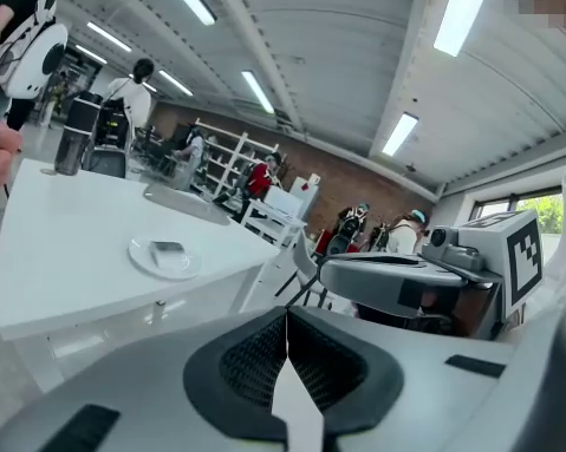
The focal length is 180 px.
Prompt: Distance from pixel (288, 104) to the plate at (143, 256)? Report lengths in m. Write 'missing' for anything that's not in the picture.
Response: 3.9

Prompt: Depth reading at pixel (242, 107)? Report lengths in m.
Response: 4.2

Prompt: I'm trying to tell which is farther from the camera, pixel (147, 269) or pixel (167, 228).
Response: pixel (167, 228)

